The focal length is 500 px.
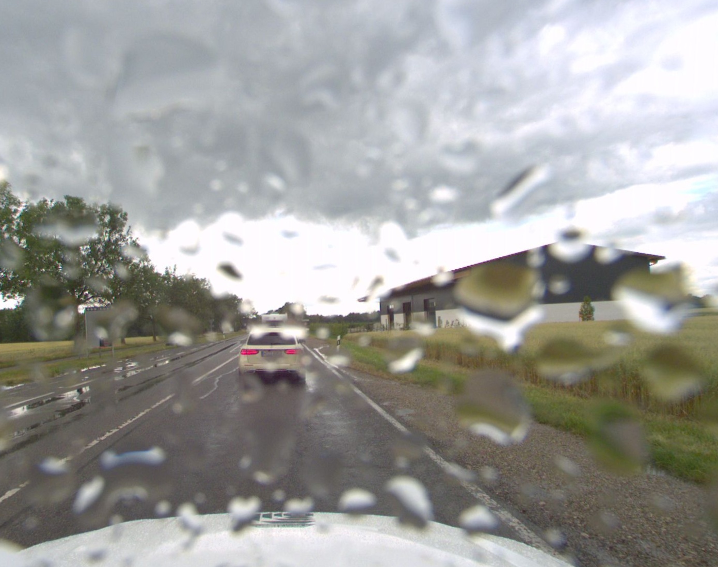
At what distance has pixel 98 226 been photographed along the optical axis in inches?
1516

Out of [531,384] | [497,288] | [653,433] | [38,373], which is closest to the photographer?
[653,433]

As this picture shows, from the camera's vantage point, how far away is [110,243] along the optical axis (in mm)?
39649

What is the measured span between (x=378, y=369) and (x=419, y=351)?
34.4ft

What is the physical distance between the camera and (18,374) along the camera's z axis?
19.3 m

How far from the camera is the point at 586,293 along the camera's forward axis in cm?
6770

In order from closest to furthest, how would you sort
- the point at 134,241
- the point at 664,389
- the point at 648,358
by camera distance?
the point at 664,389
the point at 648,358
the point at 134,241

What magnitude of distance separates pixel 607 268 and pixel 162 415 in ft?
226

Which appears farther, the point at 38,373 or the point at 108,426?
the point at 38,373

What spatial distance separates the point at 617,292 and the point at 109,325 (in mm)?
60517

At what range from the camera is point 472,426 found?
7858 mm

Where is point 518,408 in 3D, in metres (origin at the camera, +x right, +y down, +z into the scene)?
(2.72, 2.21, 9.38)

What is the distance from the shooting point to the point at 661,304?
63.2m

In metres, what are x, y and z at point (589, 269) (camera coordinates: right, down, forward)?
(27.34, -1.38, 68.13)

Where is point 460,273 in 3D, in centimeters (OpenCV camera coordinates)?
(1184, -103, 6555)

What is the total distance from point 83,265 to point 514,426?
131ft

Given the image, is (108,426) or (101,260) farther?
(101,260)

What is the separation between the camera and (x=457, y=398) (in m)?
10.9

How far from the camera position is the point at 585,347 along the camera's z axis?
1383cm

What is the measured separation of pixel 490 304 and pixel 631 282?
678 inches

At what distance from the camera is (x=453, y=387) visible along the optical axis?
12.2 meters

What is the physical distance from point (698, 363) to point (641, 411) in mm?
1167

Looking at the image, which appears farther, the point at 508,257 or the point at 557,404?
the point at 508,257
